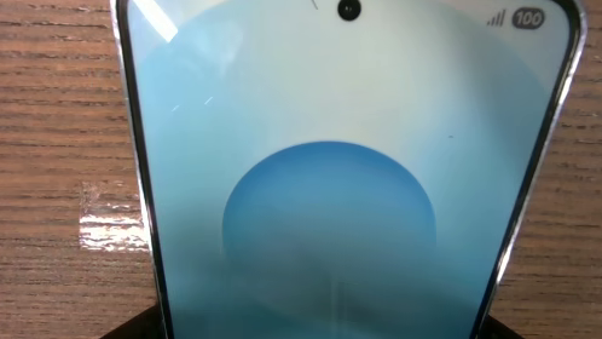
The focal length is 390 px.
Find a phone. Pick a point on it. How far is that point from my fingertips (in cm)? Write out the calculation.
Where the fingertips would meet: at (317, 328), depth: about 9.5 cm
Phone: at (346, 96), depth: about 6.2 cm
Forward = object depth - fingertip depth = 6.2 - 9.5 = -3.3 cm
Right of the fingertips: about 0.5 cm
Down from the fingertips: about -4.8 cm
Total distance = sqrt(forward^2 + right^2 + down^2) = sqrt((-3.3)^2 + 0.5^2 + (-4.8)^2) = 5.8 cm
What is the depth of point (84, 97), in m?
0.07
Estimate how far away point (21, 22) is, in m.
0.07
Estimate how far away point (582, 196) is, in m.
0.08
